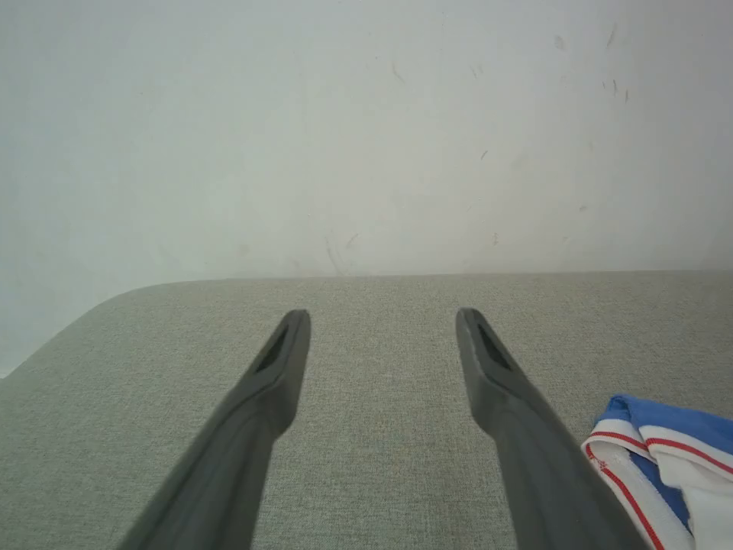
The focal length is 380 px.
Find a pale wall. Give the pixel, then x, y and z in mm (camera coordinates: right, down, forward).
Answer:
(369, 131), at (3, -200, 521)

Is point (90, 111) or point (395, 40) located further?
point (90, 111)

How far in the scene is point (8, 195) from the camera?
2.124 ft

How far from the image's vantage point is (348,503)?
22.1cm

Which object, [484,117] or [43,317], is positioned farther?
[43,317]

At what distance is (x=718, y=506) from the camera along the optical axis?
0.569ft

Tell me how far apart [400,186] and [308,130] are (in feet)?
0.492

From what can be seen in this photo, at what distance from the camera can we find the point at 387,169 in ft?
1.786

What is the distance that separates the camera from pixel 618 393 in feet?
0.850

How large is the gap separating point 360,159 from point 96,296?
0.564m

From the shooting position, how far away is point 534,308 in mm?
376

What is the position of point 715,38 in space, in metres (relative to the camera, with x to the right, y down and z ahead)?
(0.429, -0.292, 0.409)

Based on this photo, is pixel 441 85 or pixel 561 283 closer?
pixel 561 283

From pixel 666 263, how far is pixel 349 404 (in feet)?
1.879

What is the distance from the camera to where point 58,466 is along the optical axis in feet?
0.898

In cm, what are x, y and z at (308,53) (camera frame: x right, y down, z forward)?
(-7.5, -28.4, 48.2)

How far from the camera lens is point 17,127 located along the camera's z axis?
585mm

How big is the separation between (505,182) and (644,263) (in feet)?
0.884
